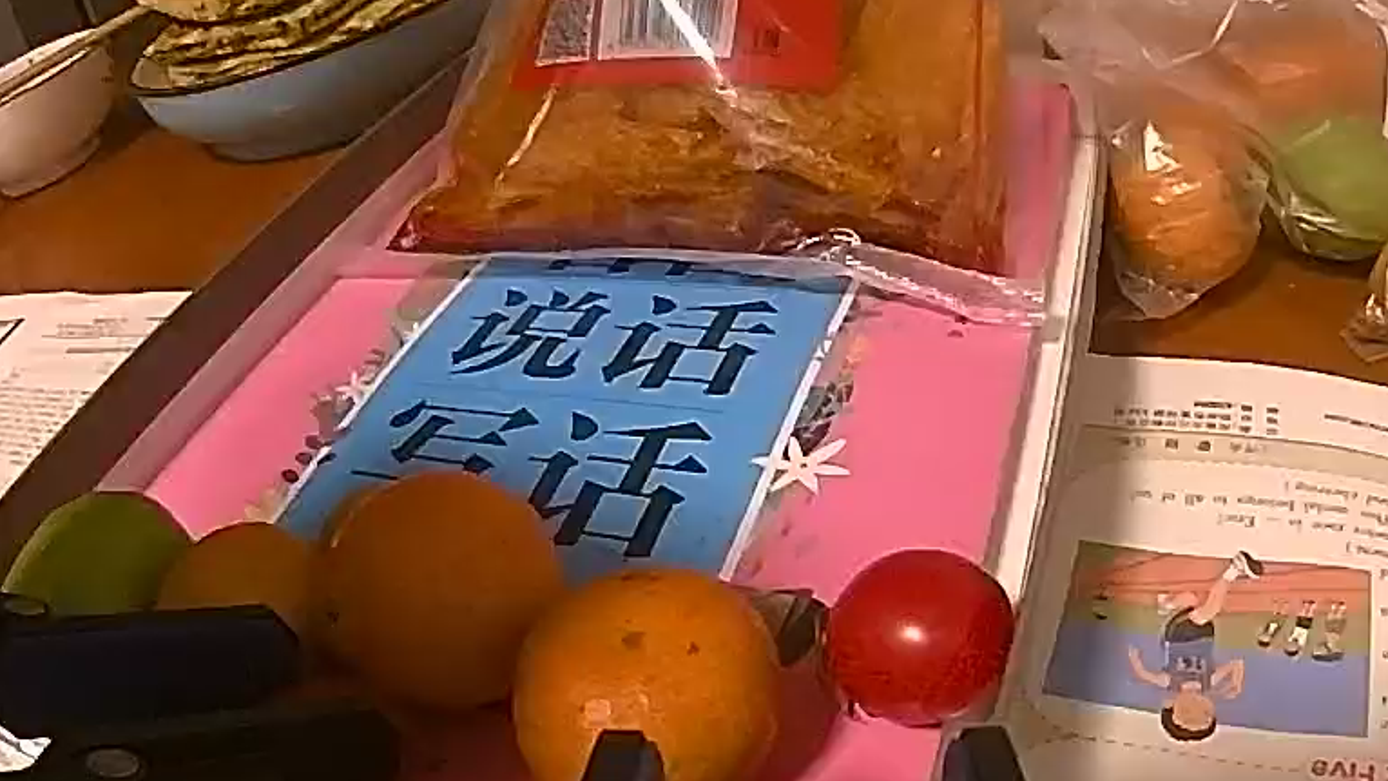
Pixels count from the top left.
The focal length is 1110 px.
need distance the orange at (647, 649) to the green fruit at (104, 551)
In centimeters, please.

11.8

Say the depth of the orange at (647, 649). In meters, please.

0.158

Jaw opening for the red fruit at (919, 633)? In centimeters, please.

2.9

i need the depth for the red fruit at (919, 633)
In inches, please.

6.7

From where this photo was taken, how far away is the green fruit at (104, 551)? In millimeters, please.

185

